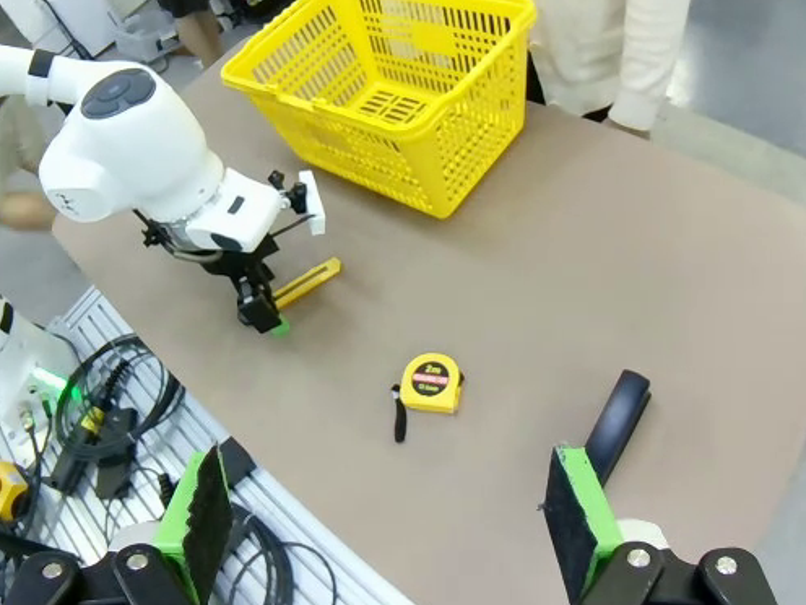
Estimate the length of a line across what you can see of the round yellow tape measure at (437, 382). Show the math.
Real size ≈ 7.4 cm
Edges: (397, 405), (460, 371)
Apparent size = √((460 − 397)² + (405 − 371)²) = 72 px
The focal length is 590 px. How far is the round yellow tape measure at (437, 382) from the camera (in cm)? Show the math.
Distance from the camera = focal length × real size / apparent size = 590 × 7.4 / 72 = 60.6 cm
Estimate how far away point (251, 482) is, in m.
0.760
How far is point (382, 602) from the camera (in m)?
0.622
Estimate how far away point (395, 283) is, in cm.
69.2
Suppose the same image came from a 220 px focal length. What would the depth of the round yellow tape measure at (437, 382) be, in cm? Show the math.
Distance from the camera = focal length × real size / apparent size = 220 × 7.4 / 72 = 22.6 cm
